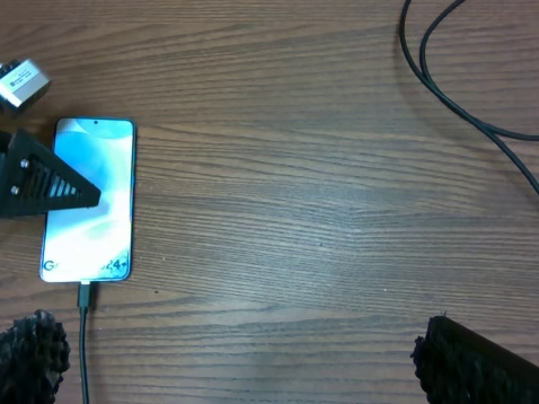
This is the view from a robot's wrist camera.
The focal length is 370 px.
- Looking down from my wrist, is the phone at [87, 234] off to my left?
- yes
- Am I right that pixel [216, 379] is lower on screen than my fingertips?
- Yes.
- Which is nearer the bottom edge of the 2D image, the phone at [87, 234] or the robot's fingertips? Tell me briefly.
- The robot's fingertips are closer to the bottom edge than the phone at [87, 234].
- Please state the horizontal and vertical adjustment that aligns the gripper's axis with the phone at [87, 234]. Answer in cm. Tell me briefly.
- Move 15.1 cm to the left and 10.0 cm down.
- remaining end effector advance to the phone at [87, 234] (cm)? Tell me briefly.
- Roughly 22.3 cm ahead of the tips.
